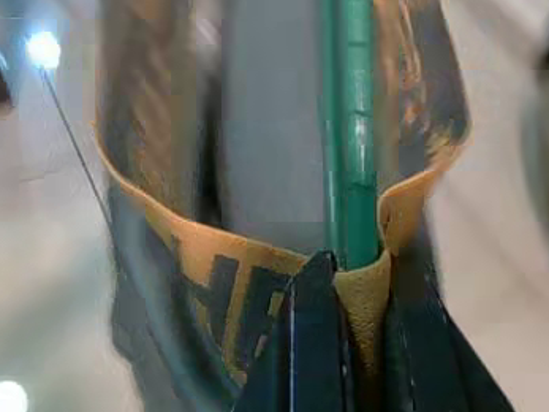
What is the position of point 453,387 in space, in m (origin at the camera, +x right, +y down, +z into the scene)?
(0.020, 0.020, 0.072)

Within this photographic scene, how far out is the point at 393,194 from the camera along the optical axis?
0.345 feet

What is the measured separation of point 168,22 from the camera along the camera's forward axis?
177mm

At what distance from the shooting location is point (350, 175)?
0.103 meters

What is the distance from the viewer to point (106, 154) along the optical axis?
0.581ft

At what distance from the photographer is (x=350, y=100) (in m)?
0.112

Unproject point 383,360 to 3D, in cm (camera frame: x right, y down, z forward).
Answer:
(1.3, 1.9, 7.9)

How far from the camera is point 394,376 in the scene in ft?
0.237

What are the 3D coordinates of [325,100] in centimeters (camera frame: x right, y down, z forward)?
(1.0, -2.0, 12.1)

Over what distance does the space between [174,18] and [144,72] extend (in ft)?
0.058

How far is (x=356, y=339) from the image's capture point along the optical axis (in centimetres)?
8.0

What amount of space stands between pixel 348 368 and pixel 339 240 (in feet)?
0.090

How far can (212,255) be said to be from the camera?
13.0 cm

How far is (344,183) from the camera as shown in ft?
0.337
